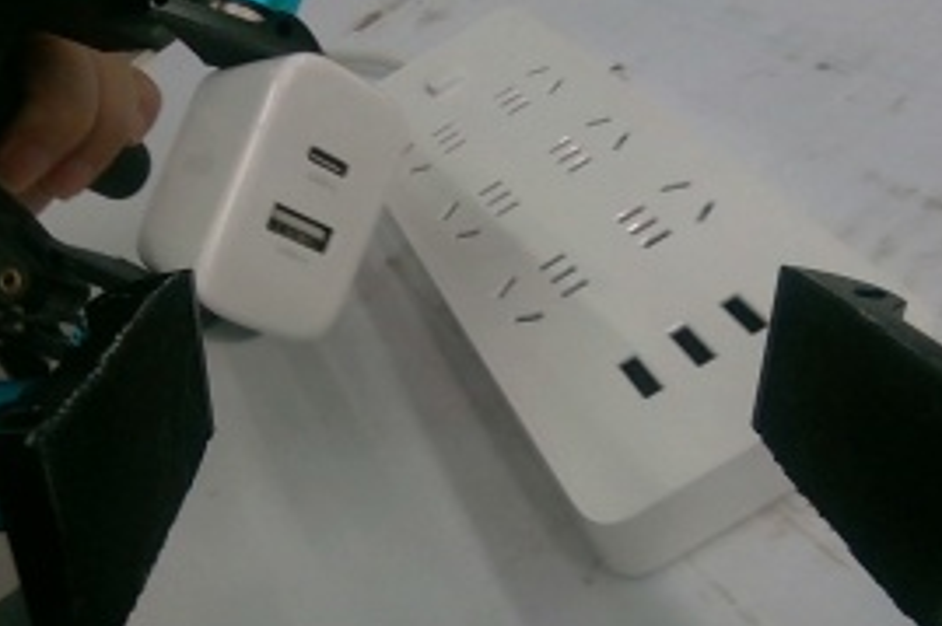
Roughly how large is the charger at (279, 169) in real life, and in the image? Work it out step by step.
Physical size ≈ 5.0 cm
Opposite edges: (220, 317), (324, 58)
Size in the image = √((324 - 220)² + (317 - 58)²) = 279 px
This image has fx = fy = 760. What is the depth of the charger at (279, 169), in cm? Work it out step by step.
Distance = focal length × physical size / size in the image = 760 × 5.0 / 279 = 13.6 cm
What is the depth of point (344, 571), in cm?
21.1
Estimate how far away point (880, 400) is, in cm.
8.5
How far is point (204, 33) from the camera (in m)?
0.15
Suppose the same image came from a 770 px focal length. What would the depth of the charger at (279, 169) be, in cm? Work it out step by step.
Distance = focal length × physical size / size in the image = 770 × 5.0 / 279 = 13.8 cm
